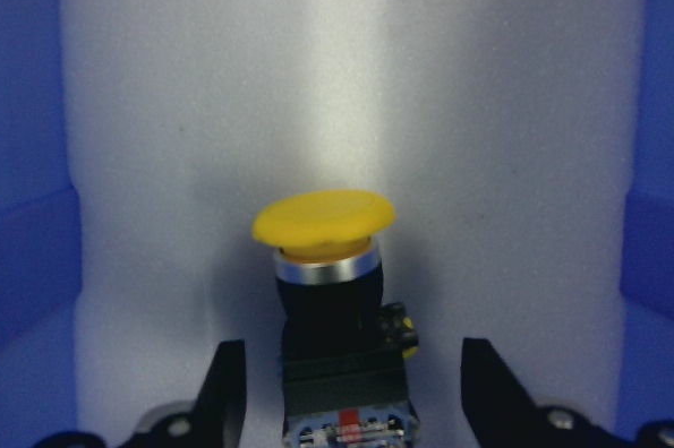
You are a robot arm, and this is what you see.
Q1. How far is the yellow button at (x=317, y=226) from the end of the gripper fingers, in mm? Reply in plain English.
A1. 54 mm.

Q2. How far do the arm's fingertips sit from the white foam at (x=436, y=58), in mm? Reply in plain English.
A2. It's 97 mm.

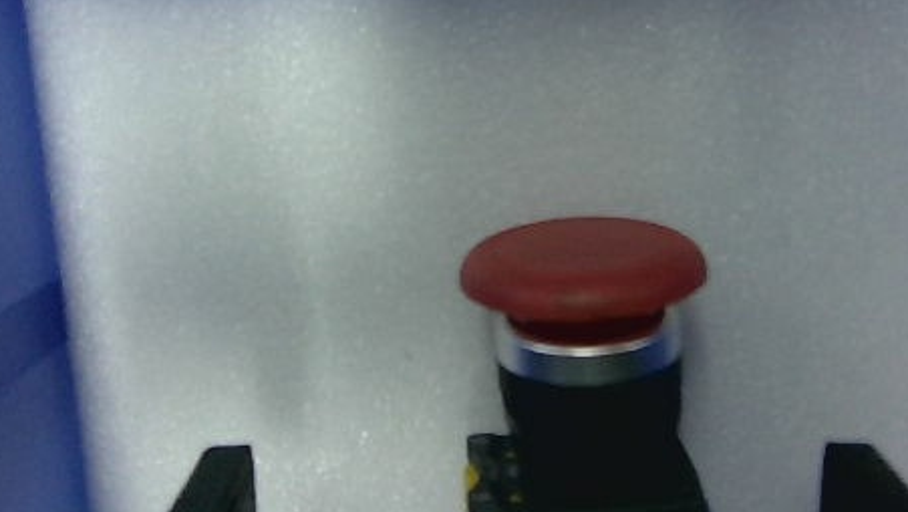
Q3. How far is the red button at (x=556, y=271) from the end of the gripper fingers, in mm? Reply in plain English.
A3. 40 mm.

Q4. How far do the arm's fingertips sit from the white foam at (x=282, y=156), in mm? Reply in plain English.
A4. It's 73 mm.

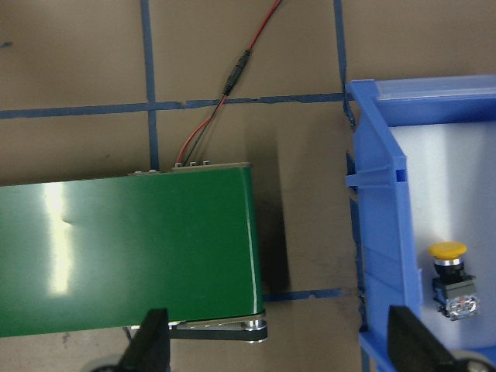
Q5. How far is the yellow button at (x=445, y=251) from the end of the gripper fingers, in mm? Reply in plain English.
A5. 296 mm.

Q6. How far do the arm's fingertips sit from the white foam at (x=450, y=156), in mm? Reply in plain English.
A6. It's 351 mm.

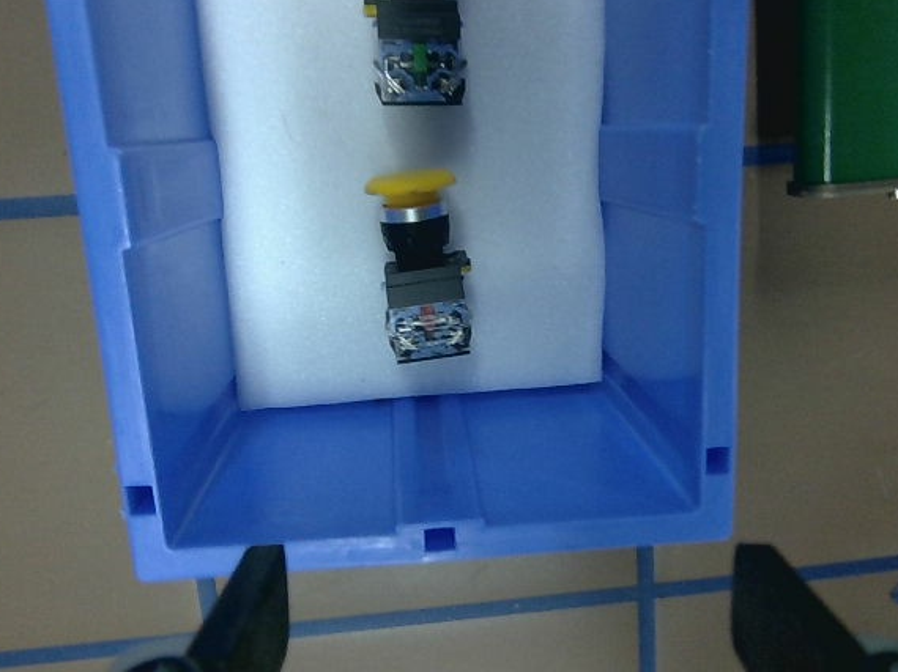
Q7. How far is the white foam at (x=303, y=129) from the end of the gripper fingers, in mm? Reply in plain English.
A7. 223 mm.

